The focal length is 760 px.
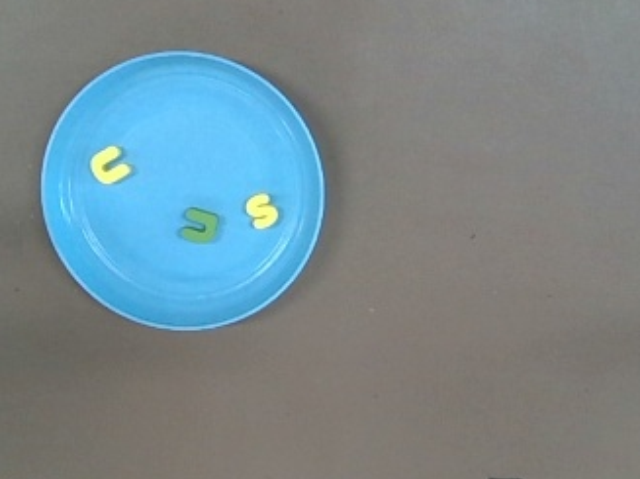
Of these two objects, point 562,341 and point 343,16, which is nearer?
point 343,16

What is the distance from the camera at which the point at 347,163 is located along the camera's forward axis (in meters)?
0.556

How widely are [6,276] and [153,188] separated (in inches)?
5.17

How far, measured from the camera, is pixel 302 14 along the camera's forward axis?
53.2cm

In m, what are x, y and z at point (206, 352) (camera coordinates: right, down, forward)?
(-0.087, 0.086, 0.582)

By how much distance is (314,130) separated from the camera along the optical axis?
0.550m

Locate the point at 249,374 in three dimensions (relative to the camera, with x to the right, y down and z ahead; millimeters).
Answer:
(-54, 103, 587)

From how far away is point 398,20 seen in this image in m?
0.535

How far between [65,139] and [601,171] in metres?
0.390

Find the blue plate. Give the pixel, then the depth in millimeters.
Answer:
[182, 116], 538 millimeters

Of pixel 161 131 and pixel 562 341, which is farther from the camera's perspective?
pixel 562 341

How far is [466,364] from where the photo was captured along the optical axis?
59.2cm

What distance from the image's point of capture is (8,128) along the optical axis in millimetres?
541

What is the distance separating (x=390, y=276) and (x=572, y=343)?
6.03 inches

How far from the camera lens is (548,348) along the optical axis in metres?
0.592

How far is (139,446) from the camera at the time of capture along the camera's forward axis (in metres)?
0.596

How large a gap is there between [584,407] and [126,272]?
0.370m
